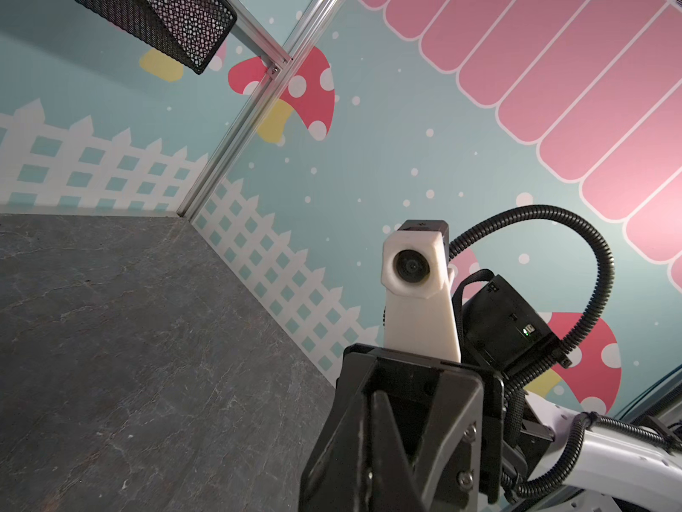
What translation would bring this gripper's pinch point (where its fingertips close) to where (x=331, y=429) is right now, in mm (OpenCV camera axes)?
(-11, 23, 33)

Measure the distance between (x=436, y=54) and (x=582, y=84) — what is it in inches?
11.08

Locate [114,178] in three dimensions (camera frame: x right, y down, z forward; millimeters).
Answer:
(-436, -142, 594)

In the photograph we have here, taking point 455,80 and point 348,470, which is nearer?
point 348,470

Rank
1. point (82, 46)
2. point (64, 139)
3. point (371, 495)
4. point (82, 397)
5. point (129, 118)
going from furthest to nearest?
point (129, 118) → point (64, 139) → point (82, 46) → point (82, 397) → point (371, 495)

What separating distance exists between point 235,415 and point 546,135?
718 millimetres

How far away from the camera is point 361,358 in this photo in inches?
6.83

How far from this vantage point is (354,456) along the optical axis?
2.67 inches

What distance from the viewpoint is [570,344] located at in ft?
0.591

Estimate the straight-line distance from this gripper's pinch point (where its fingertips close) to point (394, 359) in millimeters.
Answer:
79

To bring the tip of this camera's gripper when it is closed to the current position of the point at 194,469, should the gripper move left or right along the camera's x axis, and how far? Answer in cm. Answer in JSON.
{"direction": "left", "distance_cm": 18.7}

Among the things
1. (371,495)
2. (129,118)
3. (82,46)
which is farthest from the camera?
(129,118)

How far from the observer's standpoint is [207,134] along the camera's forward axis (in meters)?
0.676

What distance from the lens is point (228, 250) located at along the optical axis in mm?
777

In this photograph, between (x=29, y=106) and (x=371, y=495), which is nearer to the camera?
(x=371, y=495)

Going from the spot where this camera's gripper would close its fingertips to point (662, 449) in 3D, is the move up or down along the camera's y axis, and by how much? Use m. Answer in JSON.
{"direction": "down", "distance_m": 0.130}

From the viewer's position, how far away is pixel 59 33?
1.304 ft

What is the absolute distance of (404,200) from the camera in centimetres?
61.5

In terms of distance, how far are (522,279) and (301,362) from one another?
49.5 cm

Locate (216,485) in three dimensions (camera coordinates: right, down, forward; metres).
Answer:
(-0.154, 0.268, 0.382)

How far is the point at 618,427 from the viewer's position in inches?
10.13

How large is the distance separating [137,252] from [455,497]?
2.035ft

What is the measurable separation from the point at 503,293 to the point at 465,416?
0.123 metres

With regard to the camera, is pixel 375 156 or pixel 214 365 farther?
pixel 375 156

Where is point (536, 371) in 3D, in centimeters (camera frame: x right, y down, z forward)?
(13.6, 7.4, 18.8)

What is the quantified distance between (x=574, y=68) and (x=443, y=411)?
0.663 m

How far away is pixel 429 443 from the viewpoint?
0.116 meters
